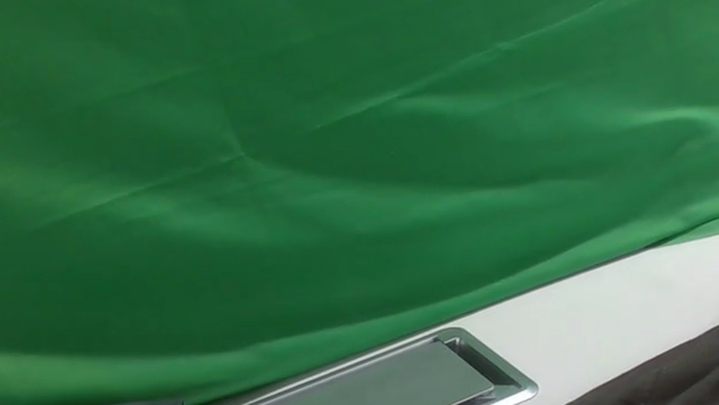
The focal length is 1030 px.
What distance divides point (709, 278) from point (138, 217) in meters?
0.392

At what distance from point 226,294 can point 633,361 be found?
0.263 meters

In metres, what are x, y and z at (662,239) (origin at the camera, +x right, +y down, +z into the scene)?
(0.237, 0.028, 0.787)

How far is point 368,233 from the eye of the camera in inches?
27.52

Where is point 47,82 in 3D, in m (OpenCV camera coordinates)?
(-0.176, -0.067, 0.607)

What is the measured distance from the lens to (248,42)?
0.644 m

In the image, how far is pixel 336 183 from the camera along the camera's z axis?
2.244 feet

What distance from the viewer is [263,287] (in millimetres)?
678

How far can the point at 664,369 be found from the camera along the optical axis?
1.923 feet

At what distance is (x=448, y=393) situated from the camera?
63.5 cm

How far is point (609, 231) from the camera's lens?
774mm

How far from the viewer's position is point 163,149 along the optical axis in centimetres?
63.8

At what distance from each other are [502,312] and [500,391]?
0.362ft

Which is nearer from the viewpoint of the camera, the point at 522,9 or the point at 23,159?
the point at 23,159

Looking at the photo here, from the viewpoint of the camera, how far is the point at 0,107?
0.601 m

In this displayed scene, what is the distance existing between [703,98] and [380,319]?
0.307 meters

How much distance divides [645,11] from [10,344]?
0.487m

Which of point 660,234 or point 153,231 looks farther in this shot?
point 660,234

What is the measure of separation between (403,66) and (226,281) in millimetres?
182

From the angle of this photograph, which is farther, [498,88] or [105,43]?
[498,88]

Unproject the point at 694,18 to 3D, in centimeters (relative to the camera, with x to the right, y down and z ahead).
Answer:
(25.1, -13.8, 76.6)
